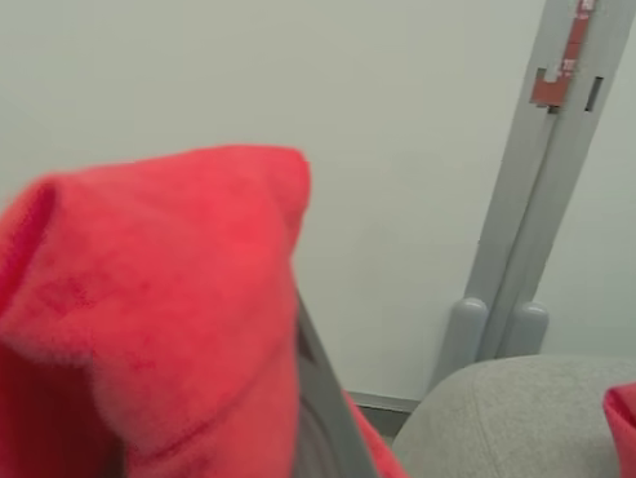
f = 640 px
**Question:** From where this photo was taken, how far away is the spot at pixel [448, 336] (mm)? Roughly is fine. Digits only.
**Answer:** 804

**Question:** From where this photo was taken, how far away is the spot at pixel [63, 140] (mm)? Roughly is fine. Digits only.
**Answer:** 696

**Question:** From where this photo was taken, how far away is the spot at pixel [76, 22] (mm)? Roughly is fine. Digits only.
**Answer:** 643

